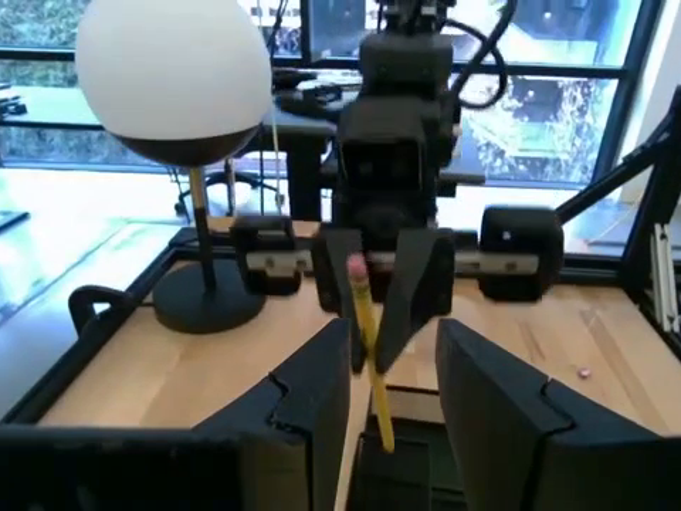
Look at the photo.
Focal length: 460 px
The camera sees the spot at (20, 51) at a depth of 117.8 inches.
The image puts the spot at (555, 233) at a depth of 9.5 inches.
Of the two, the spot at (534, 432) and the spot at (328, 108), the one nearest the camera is the spot at (534, 432).
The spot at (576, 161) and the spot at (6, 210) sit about 144.6 inches from each other.
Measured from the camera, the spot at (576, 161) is 121.5 inches away.
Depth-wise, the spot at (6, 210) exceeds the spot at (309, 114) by 70.4 inches.
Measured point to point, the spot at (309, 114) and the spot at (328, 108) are 2.7 inches apart.
